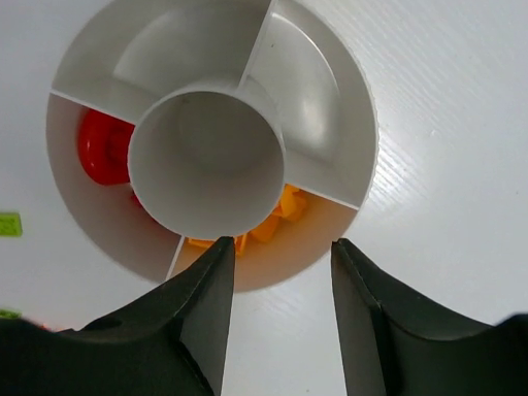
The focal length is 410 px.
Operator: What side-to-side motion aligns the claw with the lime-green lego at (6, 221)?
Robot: For the fingers to line up with the lime-green lego at (6, 221), the hand should shift 19 centimeters to the left.
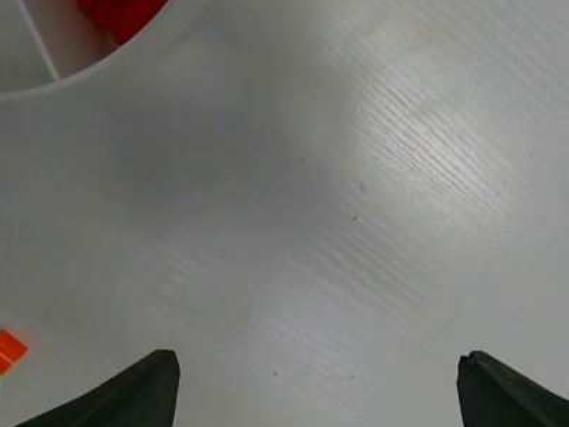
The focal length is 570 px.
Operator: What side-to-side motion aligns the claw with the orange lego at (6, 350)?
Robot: For the fingers to line up with the orange lego at (6, 350), the hand should shift 16 centimeters to the left.
